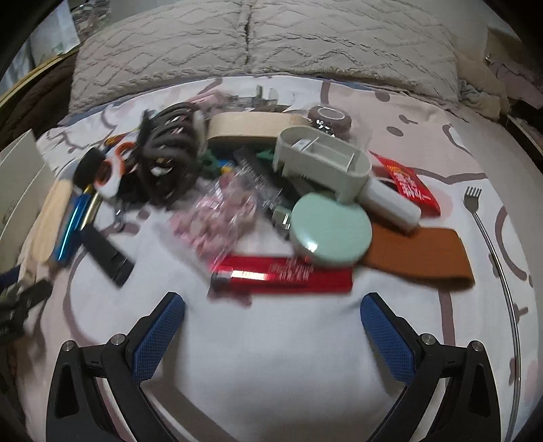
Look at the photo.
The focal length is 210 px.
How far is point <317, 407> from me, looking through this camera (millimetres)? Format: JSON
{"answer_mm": 75}
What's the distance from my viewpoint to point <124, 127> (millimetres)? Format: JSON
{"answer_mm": 244}
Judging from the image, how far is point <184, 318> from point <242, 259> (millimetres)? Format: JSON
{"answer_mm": 47}
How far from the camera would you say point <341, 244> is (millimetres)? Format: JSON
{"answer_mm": 107}
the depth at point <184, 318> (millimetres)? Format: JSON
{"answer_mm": 101}
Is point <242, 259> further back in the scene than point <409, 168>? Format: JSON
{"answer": false}
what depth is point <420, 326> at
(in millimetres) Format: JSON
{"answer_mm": 93}
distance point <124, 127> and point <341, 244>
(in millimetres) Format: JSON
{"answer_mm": 358}
